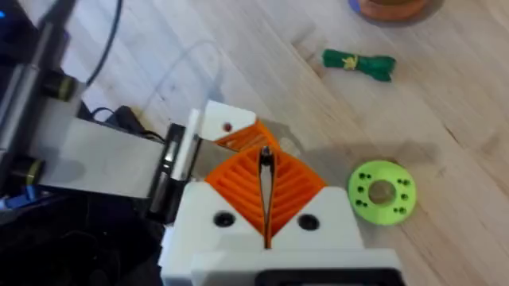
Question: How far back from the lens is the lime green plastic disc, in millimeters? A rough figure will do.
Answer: 404 mm

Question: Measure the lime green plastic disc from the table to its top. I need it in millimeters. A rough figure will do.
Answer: 19 mm

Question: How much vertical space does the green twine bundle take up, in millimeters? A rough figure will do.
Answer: 26 mm

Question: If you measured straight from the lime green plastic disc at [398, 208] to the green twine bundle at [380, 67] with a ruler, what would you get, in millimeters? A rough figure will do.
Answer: 197 mm

